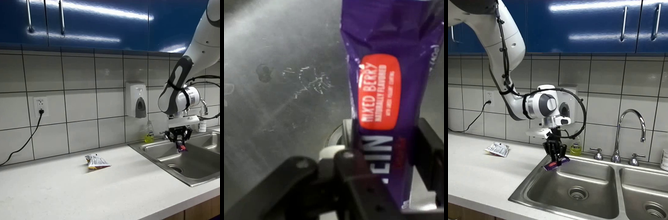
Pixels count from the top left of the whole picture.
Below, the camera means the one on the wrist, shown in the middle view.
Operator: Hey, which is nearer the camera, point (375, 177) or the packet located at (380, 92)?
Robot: It's point (375, 177).
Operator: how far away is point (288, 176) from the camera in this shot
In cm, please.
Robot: About 11.4 centimeters.
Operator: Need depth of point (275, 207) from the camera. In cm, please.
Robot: Estimated at 10.0 centimeters.
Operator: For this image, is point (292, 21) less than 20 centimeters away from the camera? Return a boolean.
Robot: false
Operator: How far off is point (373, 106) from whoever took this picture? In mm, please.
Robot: It's about 142 millimeters away.
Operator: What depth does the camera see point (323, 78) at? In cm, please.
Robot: Point (323, 78) sits about 38.5 centimeters away.
